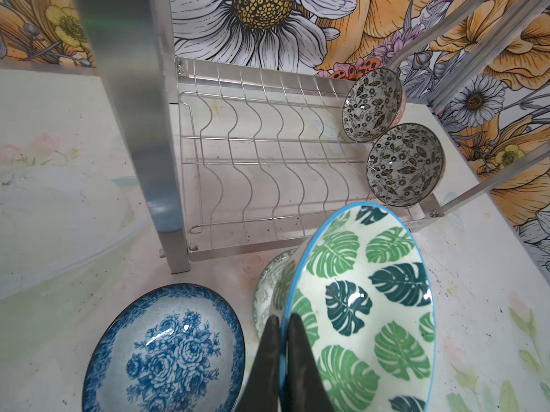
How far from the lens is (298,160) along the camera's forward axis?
40.4 centimetres

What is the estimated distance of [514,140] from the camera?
527 millimetres

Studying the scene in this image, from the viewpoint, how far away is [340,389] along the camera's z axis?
146 mm

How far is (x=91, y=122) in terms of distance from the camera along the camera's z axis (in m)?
0.337

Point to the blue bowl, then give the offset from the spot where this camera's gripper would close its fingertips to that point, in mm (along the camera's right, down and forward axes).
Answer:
(166, 349), offset (-109, 84, 142)

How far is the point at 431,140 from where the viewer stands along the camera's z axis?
0.321 metres

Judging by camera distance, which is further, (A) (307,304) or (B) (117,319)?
(B) (117,319)

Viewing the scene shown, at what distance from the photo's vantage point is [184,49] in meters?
0.410

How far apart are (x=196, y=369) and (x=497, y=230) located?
59.9 cm

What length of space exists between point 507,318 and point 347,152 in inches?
14.72

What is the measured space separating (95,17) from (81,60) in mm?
459

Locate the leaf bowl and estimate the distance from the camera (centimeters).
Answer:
[362, 306], 16.3 centimeters

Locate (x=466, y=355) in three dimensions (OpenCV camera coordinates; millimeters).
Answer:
(276, 200, 327)

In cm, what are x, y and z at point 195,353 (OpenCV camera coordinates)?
(-7.9, 13.9, 24.1)

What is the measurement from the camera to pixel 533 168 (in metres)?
0.501

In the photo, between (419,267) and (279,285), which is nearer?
(279,285)

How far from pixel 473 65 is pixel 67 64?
0.887 m

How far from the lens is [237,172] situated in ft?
1.185

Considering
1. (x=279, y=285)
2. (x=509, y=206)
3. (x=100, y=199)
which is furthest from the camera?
(x=509, y=206)
